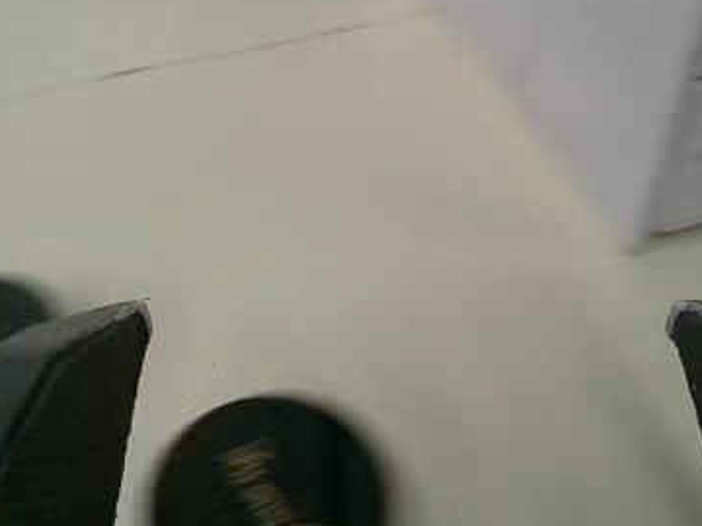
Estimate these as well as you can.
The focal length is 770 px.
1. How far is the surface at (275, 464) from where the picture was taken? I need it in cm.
Somewhere near 16.3 cm.
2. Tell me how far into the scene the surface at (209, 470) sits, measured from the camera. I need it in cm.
Its depth is about 16.2 cm.
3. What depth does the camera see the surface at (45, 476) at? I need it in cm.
Looks like 6.8 cm.
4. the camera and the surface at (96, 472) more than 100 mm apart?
No.
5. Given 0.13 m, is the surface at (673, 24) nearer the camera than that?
No.
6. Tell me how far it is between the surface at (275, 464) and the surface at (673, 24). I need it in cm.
It comes to 14.2 cm.
